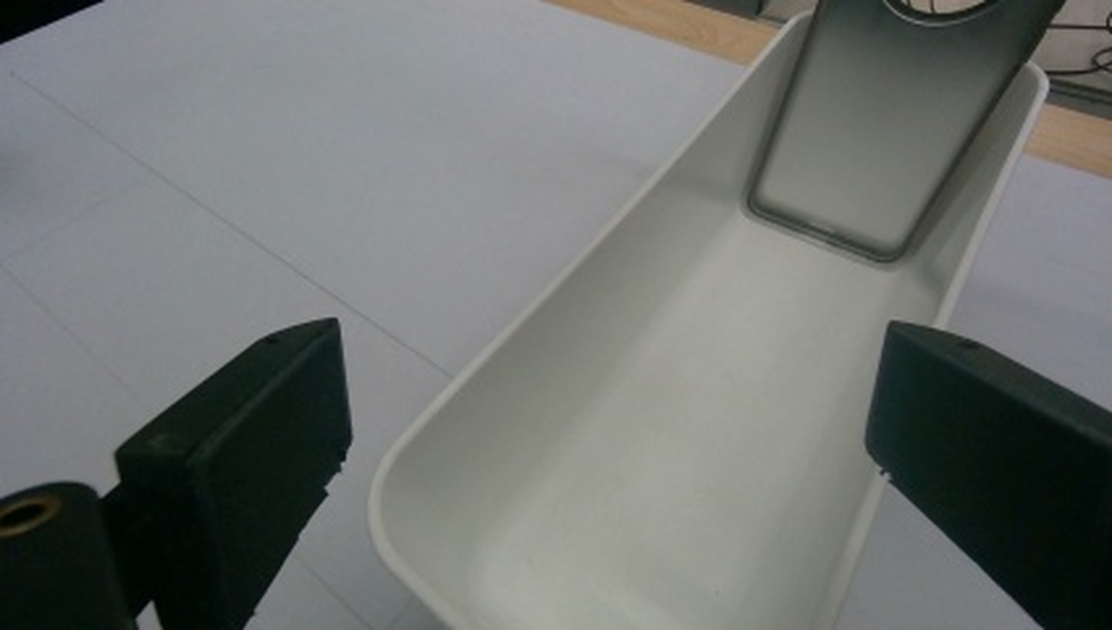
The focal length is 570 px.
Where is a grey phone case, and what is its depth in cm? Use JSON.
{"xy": [906, 72], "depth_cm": 23.8}
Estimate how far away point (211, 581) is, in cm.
6.1
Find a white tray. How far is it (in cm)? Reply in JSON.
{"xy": [628, 481], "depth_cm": 22.5}
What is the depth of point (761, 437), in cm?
23.5
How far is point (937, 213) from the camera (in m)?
0.26
